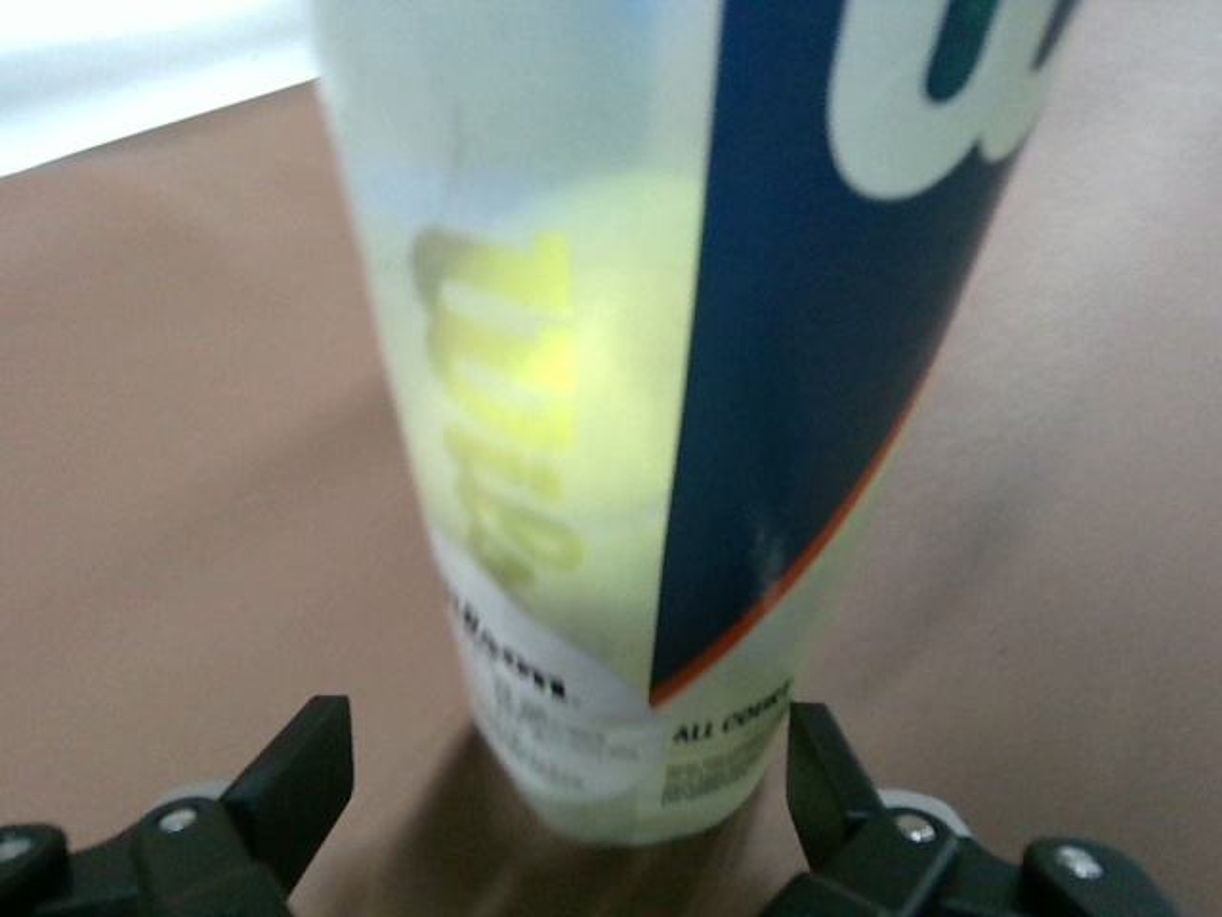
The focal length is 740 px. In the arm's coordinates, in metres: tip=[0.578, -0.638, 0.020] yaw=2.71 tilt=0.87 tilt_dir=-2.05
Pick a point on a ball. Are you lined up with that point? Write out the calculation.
Ball: at (592, 268)
Where the gripper would land, going straight down: (570, 746)
Gap right in the picture ≈ 0.003 m
Gap up in the picture ≈ -0.006 m (measured parallel to the ground, though from here the point appears above the landing spot)
Picture right, in the arm's axes = (cos(yaw), sin(yaw)) = (cos(2.71), sin(2.71)) = (-0.908, 0.418)
Picture up, in the arm's axes = (-sin(yaw), cos(yaw)) = (-0.418, -0.908)
Move = gap right · picture right + gap up · picture up = 0.003 · (-0.908, 0.418) + (-0.006) · (-0.418, -0.908) = (0.000, 0.007) m
Goal = tip + move = (0.578, -0.638) + (0.000, 0.007) = (0.578, -0.631) m
Distance to move = √(0.000² + 0.007²) = 0.007 m
Lined up (within 0.02 m)? 0.007 < 0.02, so yes
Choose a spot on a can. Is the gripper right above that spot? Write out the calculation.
Can: at (631, 421)
Where the gripper would land, going straight down: (570, 746)
Gap right in the picture ≈ 0.008 m
Gap up in the picture ≈ -0.008 m (measured parallel to the ground, though from here the point appears above the landing spot)
Picture right, in the arm's axes = (cos(yaw), sin(yaw)) = (cos(2.71), sin(2.71)) = (-0.908, 0.418)
Picture up, in the arm's axes = (-sin(yaw), cos(yaw)) = (-0.418, -0.908)
Move = gap right · picture right + gap up · picture up = 0.008 · (-0.908, 0.418) + (-0.008) · (-0.418, -0.908) = (-0.004, 0.011) m
Goal = tip + move = (0.578, -0.638) + (-0.004, 0.011) = (0.574, -0.627) m
Distance to move = √((-0.004)² + 0.011²) = 0.012 m
Lined up (within 0.02 m)? 0.012 < 0.02, so yes
